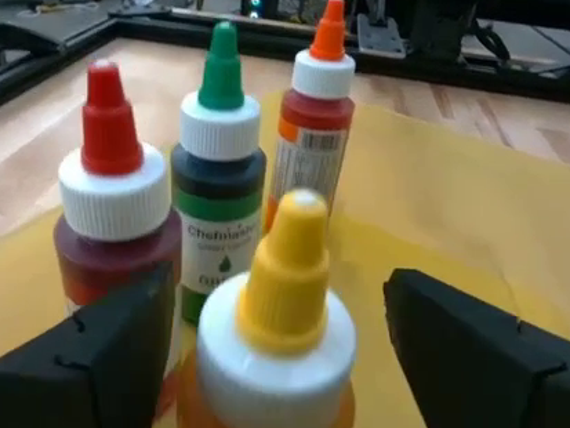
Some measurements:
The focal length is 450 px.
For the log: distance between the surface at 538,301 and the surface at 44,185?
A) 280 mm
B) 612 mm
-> A
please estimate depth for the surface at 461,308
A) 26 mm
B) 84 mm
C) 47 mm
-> B
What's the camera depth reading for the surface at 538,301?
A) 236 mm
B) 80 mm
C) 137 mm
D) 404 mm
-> A
